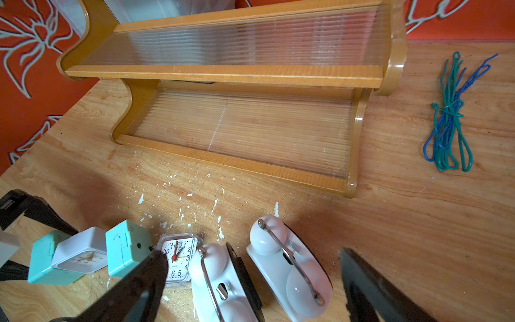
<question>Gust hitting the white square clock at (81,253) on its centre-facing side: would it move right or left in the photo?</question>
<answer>Left.</answer>
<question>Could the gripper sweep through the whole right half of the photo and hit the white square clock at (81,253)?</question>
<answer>No.</answer>
